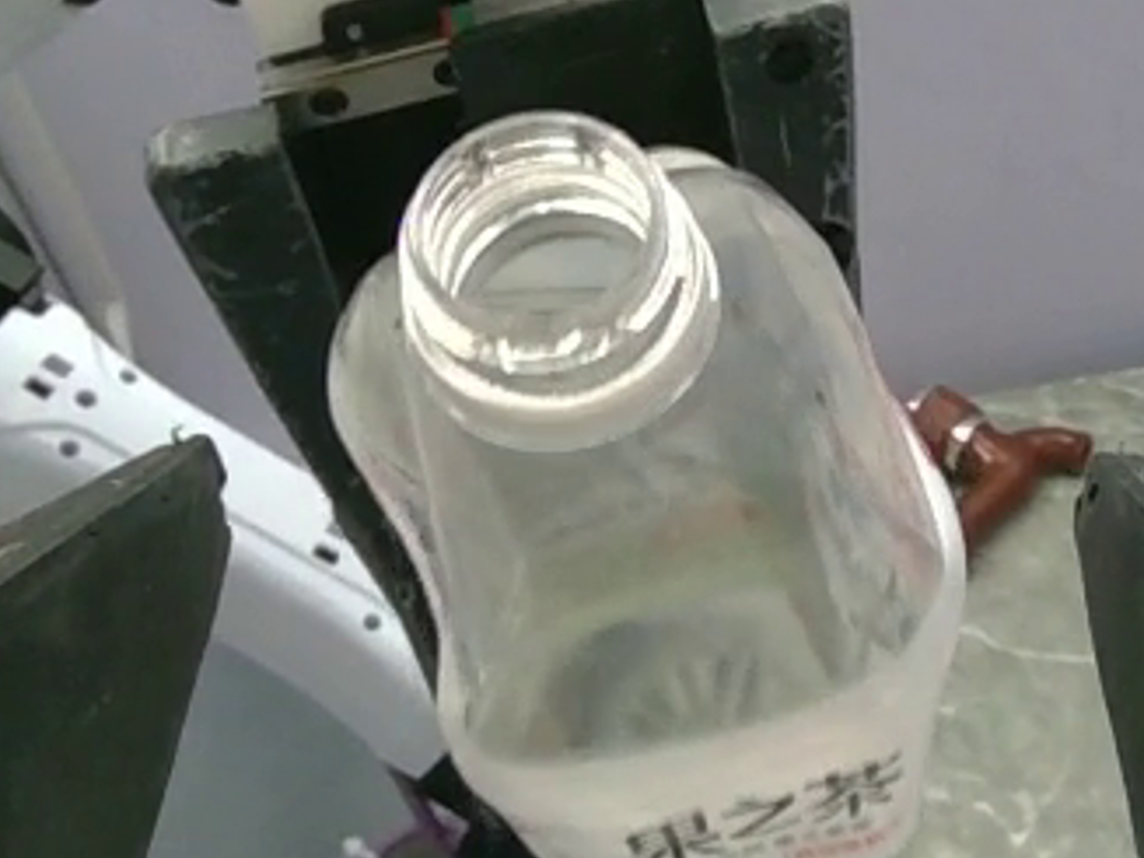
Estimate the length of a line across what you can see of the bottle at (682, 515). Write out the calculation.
True size ≈ 5.9 cm
Edges: (432, 602), (912, 437)
Size in the image = √((912 − 432)² + (602 − 437)²) = 508 px
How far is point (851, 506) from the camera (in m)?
0.17
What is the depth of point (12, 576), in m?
0.11
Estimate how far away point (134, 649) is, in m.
0.13
